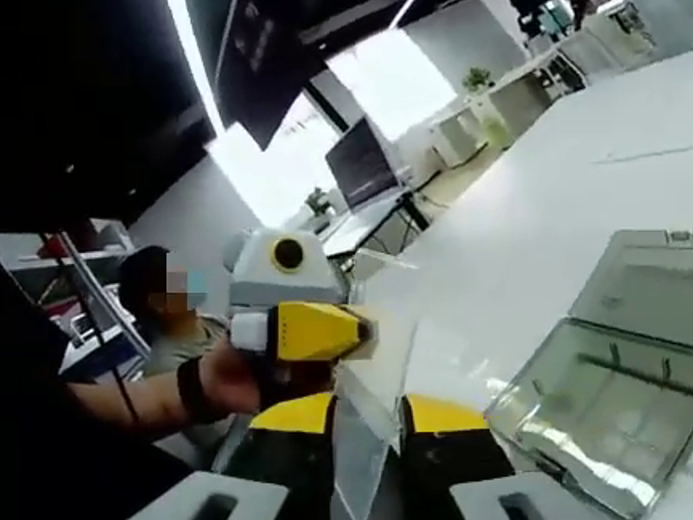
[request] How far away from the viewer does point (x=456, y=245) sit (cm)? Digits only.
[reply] 67.6
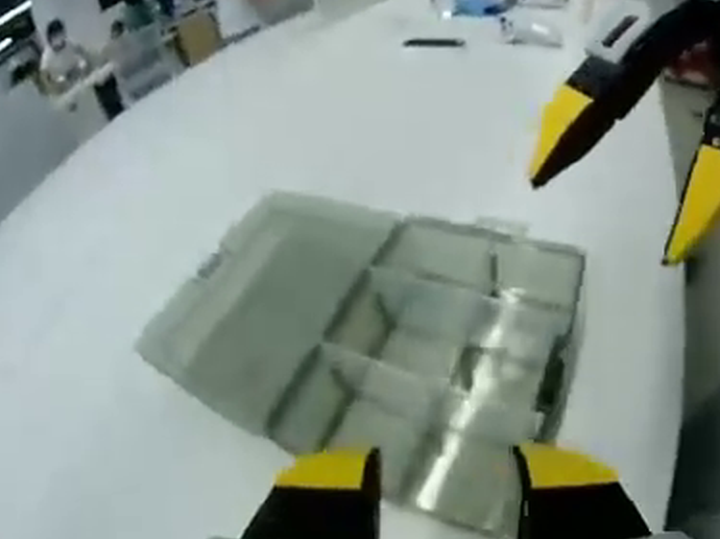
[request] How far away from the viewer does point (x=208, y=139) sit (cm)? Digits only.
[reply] 56.7
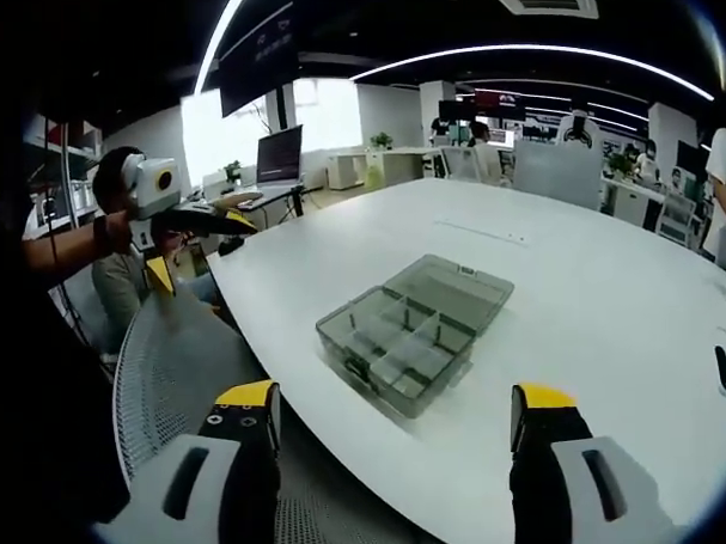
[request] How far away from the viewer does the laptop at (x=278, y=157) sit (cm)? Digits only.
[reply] 96.2
